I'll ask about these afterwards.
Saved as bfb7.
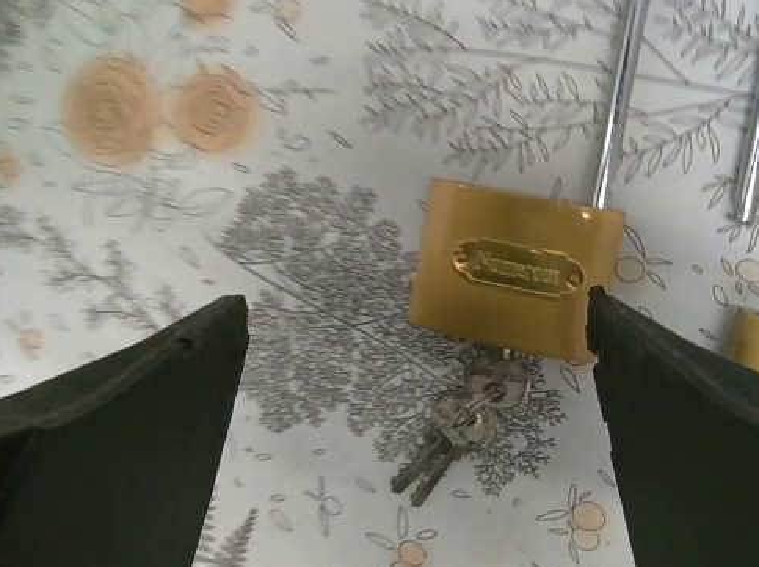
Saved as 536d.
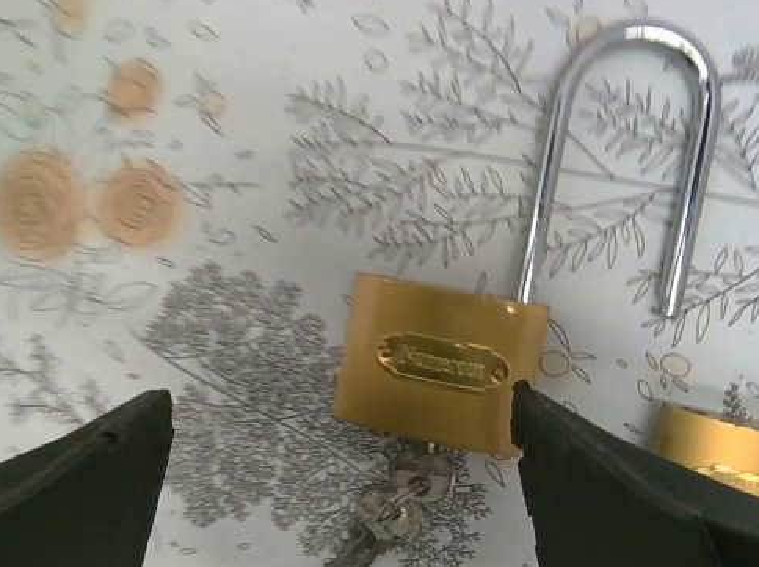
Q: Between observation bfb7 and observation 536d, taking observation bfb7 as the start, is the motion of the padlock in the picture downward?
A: yes
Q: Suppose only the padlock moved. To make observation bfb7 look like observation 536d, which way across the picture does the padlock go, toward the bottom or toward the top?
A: toward the bottom
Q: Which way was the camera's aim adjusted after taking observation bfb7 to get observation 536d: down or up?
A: up
